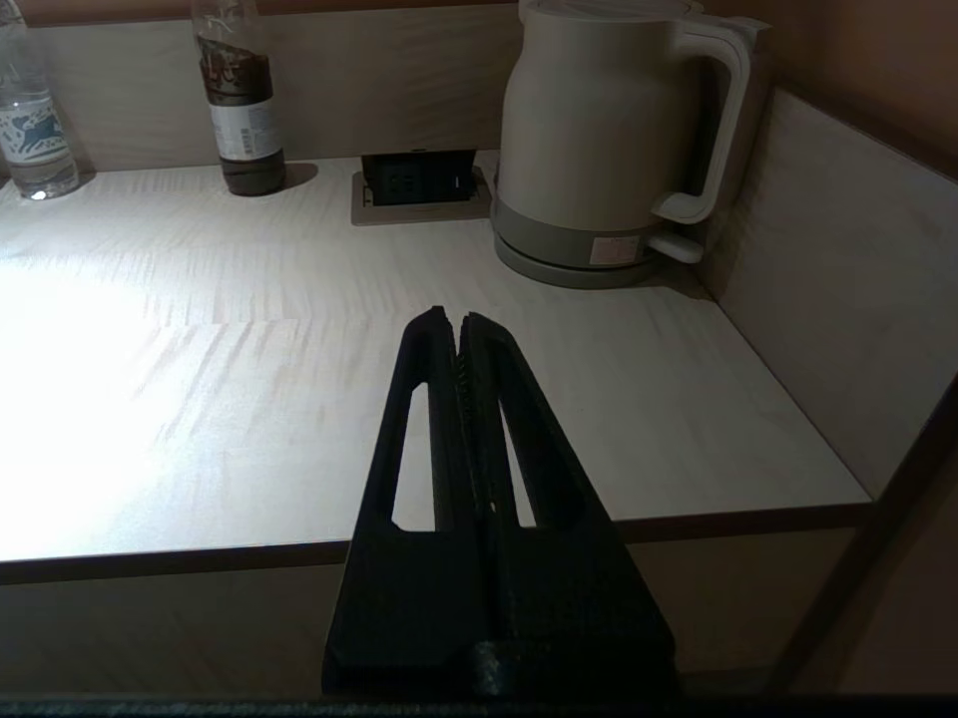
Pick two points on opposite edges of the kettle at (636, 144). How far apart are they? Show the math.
Physical size ≈ 16.0 cm
Edge pixels: (503, 125), (728, 158)
Size in the image = √((728 - 503)² + (158 - 125)²) = 227 px
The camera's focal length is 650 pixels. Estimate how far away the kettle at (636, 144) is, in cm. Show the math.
Depth = focal length × physical size / size in the image = 650 × 16.0 / 227 = 45.8 cm
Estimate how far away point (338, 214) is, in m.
0.617
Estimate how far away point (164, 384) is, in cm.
42.6
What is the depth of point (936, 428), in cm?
30.0
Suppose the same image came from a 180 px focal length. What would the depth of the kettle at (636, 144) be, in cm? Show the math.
Depth = focal length × physical size / size in the image = 180 × 16.0 / 227 = 12.7 cm
